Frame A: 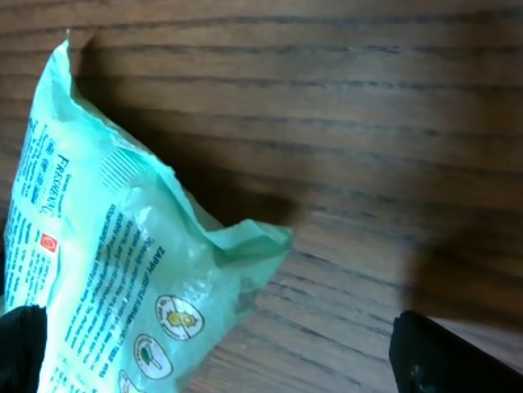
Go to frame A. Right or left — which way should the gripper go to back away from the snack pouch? right
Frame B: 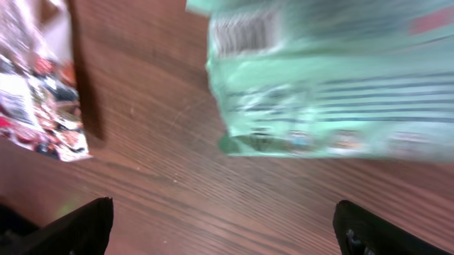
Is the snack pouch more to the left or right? right
